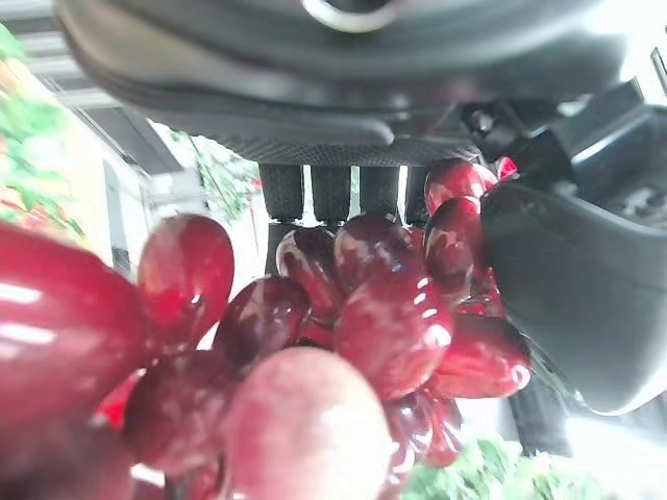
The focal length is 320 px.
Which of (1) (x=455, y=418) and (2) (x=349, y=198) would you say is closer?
(1) (x=455, y=418)

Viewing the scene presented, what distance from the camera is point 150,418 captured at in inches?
2.44

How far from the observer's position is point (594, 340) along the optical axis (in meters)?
0.06

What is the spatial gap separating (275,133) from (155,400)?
0.190 ft

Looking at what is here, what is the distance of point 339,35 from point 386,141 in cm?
2.3

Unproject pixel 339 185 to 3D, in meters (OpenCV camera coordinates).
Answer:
(-0.004, -0.028, 0.119)

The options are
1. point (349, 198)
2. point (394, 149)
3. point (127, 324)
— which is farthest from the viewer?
point (349, 198)

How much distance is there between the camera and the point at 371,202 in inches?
5.17

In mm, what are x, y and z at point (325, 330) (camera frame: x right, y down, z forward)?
(-6, 18, 81)

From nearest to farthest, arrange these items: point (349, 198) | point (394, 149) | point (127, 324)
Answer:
point (127, 324)
point (394, 149)
point (349, 198)

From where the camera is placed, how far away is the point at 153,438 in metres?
0.06

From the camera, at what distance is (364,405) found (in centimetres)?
6.5

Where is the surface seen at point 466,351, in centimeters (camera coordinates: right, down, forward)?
(2.9, 2.3, 7.7)

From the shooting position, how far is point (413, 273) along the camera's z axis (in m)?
0.07

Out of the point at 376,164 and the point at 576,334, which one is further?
the point at 376,164

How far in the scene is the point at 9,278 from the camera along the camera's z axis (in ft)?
0.14

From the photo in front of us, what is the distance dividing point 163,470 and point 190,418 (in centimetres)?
1.1

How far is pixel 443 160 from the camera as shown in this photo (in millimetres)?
101

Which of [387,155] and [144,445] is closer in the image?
[144,445]

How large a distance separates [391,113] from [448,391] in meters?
0.07

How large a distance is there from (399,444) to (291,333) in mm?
37

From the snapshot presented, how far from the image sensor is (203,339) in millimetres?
74

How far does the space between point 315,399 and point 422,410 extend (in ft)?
0.11
